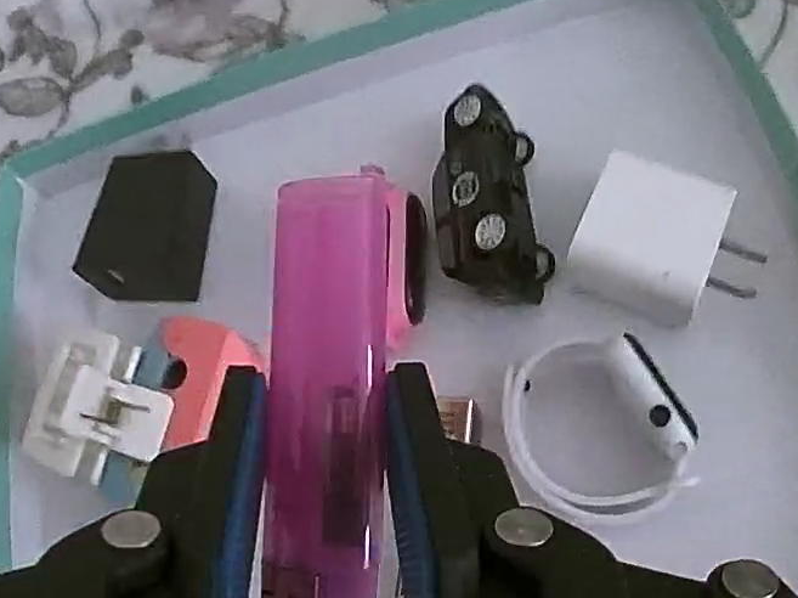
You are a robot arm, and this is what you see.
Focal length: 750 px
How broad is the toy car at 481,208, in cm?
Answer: 3.0 cm
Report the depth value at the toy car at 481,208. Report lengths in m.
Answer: 0.216 m
